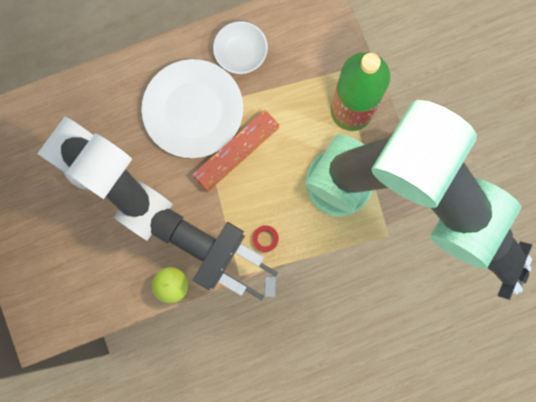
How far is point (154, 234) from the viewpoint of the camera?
4.814 ft

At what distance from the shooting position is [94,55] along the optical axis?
2016 mm

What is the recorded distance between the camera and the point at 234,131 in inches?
63.08

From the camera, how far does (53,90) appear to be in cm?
163.7

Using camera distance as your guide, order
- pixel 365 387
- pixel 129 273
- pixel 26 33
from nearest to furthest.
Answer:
pixel 129 273
pixel 26 33
pixel 365 387

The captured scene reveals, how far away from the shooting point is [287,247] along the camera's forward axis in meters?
1.588

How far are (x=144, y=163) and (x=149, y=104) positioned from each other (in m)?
0.121

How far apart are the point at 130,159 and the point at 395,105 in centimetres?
134.0

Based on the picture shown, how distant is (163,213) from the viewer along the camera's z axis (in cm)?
146.1

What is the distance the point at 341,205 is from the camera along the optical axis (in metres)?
1.481

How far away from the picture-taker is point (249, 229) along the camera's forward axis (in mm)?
1593

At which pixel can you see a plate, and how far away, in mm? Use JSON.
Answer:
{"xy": [192, 108], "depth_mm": 1626}

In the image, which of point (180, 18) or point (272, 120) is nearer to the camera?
point (272, 120)

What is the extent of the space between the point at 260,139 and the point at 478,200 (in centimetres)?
54.0

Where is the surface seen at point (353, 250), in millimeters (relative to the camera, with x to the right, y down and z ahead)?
(261, 153, 2437)

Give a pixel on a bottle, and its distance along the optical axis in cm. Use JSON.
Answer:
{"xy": [359, 90], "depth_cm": 137.6}

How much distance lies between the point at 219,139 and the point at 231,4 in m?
0.575

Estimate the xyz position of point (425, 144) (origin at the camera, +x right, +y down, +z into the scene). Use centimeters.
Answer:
(20.7, -7.5, 104.9)

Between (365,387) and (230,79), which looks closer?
(230,79)
